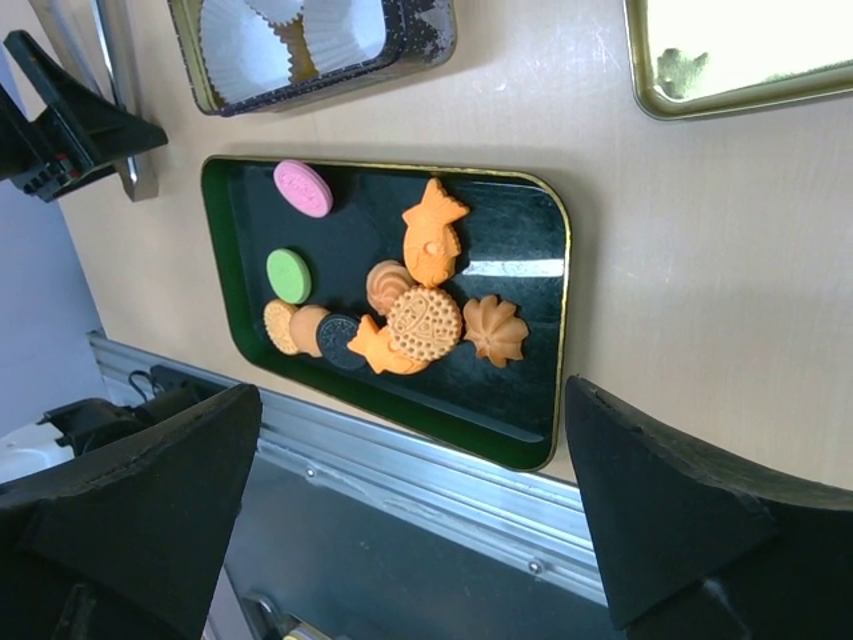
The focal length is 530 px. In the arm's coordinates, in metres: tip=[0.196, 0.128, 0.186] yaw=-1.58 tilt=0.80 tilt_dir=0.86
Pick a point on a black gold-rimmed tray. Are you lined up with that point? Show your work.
Black gold-rimmed tray: pixel (489, 412)
Where the gripper would land, going straight down: (618, 264)
Gap right in the image ≈ -0.072 m
Gap up in the image ≈ -0.114 m
Image right, in the arm's axes = (cos(yaw), sin(yaw)) = (cos(-1.58), sin(-1.58)) = (-0.009, -1.000)
Image up, in the arm's axes = (-sin(yaw), cos(yaw)) = (1.000, -0.009)
Move = gap right × image right + gap up × image up = -0.072 × (-0.009, -1.000) + (-0.114) × (1.000, -0.009) = (-0.113, 0.073) m
Goal = tip + move = (0.196, 0.128) + (-0.113, 0.073) = (0.083, 0.201) m
Length of the move = √((-0.113)² + 0.073²) = 0.135 m
Lined up (within 0.02 m)? 0.135 ≥ 0.02, so no
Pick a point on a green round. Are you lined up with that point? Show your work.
Green round: pixel (288, 274)
Where the gripper would land, going straight down: (618, 264)
Gap right in the image ≈ -0.247 m
Gap up in the image ≈ -0.044 m
Image right, in the arm's axes = (cos(yaw), sin(yaw)) = (cos(-1.58), sin(-1.58)) = (-0.009, -1.000)
Image up, in the arm's axes = (-sin(yaw), cos(yaw)) = (1.000, -0.009)
Move = gap right × image right + gap up × image up = -0.247 × (-0.009, -1.000) + (-0.044) × (1.000, -0.009) = (-0.042, 0.247) m
Goal = tip + move = (0.196, 0.128) + (-0.042, 0.247) = (0.154, 0.375) m
Length of the move = √((-0.042)² + 0.247²) = 0.251 m
Lined up (within 0.02 m)? 0.251 ≥ 0.02, so no
